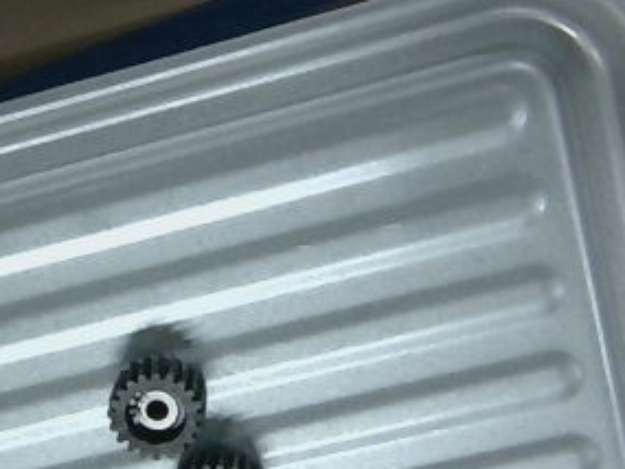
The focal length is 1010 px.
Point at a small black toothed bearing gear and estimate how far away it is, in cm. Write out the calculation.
Position in the image: (161, 391)
Edge pixels: (157, 356), (157, 454)
Size in the image = 454 − 356 = 98 px
Actual size ≈ 2.2 cm
Depth = focal length × actual size / size in the image = 1010 × 2.2 / 98 = 22.7 cm
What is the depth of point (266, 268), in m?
0.223
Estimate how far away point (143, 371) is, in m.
0.221
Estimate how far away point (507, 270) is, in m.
0.221
